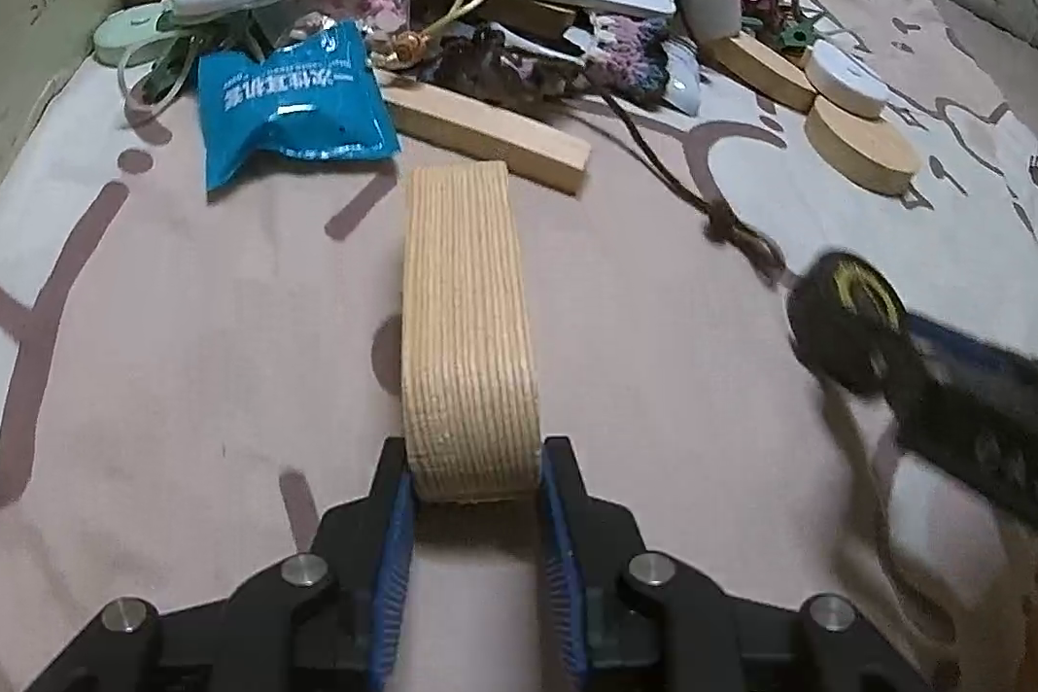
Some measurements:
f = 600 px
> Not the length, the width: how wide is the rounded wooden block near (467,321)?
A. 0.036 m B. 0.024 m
B.
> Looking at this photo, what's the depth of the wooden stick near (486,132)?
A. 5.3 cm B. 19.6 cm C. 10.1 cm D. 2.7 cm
B.
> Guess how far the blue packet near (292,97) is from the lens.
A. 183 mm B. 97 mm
A.
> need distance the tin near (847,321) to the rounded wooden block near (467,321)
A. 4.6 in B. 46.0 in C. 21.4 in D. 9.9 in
A.
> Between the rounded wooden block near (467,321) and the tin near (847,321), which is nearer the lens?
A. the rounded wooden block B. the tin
A.
